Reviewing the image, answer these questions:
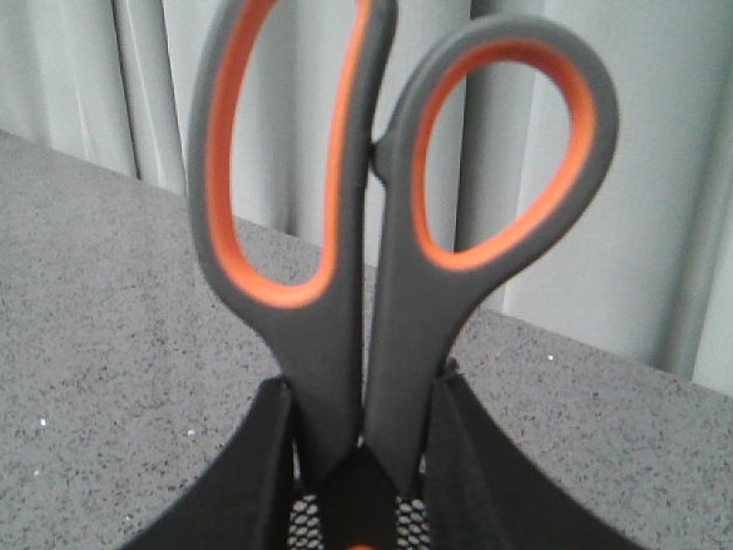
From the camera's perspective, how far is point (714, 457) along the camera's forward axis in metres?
0.308

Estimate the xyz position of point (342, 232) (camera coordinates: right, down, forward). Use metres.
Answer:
(-0.004, -0.008, 0.113)

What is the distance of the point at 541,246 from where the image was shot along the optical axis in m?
0.125

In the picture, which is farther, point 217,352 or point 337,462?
point 217,352

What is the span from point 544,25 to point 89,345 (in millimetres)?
322

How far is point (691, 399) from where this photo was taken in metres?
0.347

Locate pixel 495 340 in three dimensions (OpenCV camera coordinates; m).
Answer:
(0.081, 0.041, 0.386)

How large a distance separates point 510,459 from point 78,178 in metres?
0.586

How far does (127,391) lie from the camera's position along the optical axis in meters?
0.324

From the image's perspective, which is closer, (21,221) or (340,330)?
(340,330)

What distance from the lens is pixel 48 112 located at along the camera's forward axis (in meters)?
0.645

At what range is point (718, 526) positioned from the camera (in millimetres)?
271

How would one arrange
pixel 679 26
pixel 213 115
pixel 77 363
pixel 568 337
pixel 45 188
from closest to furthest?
1. pixel 213 115
2. pixel 679 26
3. pixel 77 363
4. pixel 568 337
5. pixel 45 188

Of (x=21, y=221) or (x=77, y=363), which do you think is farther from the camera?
(x=21, y=221)

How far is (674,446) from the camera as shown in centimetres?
31.3

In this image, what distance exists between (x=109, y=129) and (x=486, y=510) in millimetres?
610

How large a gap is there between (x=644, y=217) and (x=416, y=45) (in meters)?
0.172

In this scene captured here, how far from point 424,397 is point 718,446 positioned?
0.266 m

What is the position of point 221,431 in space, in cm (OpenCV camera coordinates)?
(-7.1, 7.6, 30.3)

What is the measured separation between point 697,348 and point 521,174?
0.472 feet

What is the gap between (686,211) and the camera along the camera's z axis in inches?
13.89

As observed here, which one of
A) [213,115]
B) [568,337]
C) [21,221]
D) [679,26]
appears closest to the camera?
[213,115]

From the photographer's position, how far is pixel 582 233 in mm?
376
